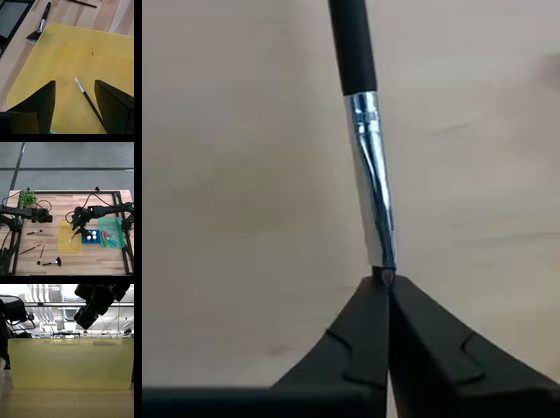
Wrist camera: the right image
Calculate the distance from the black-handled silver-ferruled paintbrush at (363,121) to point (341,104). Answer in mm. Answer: ~30 mm.
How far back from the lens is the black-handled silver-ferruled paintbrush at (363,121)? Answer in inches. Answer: ~3.8 in.
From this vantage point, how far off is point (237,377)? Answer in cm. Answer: ~12.2 cm.
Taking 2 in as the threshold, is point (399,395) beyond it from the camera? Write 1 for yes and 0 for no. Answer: 1
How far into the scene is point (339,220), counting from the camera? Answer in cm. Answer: ~12.7 cm.
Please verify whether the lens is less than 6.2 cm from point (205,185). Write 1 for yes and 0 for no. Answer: 0
